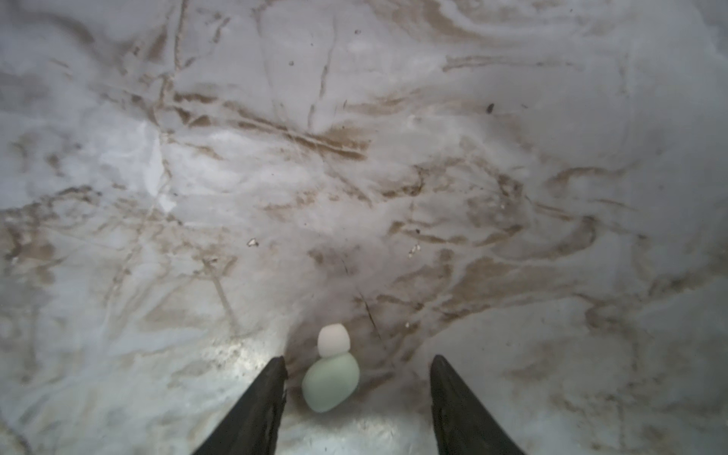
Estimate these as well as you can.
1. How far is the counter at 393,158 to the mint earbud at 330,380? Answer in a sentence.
A string stretched from the counter at 393,158 to the mint earbud at 330,380 would measure 3.3 in.
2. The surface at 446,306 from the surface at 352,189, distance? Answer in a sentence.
The surface at 446,306 and the surface at 352,189 sit about 2.3 in from each other.
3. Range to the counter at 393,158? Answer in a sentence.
Along the camera's viewing axis, the counter at 393,158 is 4.0 in out.
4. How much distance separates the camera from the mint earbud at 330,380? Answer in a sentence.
The z-distance from the camera to the mint earbud at 330,380 is 3.7 in.
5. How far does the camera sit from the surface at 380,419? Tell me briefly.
The depth of the surface at 380,419 is 4.0 in.
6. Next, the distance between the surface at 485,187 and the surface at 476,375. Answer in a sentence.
Measured point to point, the surface at 485,187 and the surface at 476,375 are 2.8 in apart.
